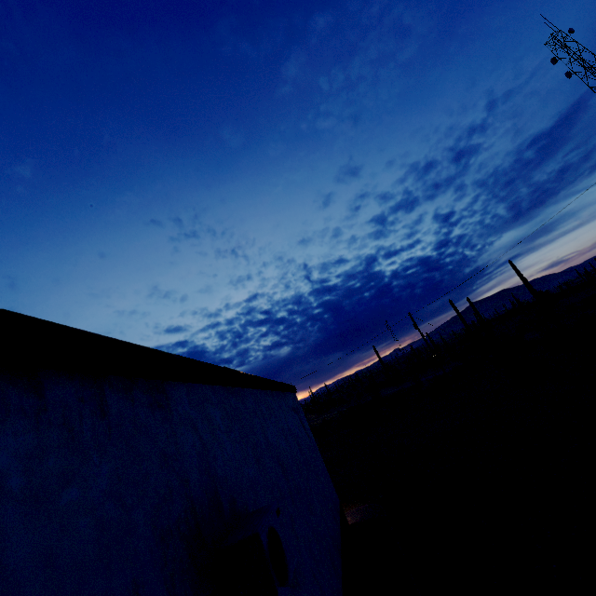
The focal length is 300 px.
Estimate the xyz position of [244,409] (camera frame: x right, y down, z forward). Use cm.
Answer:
(-86, 180, 481)

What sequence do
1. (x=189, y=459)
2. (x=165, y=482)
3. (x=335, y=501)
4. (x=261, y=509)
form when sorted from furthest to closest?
1. (x=335, y=501)
2. (x=261, y=509)
3. (x=189, y=459)
4. (x=165, y=482)

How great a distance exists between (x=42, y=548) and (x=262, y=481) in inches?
129

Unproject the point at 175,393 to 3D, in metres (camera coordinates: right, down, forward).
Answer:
(-1.21, 0.94, 2.95)

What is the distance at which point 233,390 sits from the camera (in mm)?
4676

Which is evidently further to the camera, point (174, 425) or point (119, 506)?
point (174, 425)

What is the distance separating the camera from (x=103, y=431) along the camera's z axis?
1891 millimetres

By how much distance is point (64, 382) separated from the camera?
5.81ft

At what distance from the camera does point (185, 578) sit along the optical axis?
2.01 meters

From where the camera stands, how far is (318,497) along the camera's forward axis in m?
7.30

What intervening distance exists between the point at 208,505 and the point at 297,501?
345cm

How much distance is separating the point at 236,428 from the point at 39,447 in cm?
286

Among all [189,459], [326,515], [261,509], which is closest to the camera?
[189,459]

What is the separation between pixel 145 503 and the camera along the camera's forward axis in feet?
6.44

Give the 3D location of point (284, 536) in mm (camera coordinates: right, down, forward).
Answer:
(-130, 2298, 2867)

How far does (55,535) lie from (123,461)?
1.88 ft

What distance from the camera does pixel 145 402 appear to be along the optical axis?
2428mm

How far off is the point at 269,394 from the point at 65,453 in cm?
578

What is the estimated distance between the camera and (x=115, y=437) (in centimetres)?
197

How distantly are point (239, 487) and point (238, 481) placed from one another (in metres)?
0.06

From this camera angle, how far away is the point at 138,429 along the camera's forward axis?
2203 millimetres

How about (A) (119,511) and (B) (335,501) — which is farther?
(B) (335,501)

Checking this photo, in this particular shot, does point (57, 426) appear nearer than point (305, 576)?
Yes
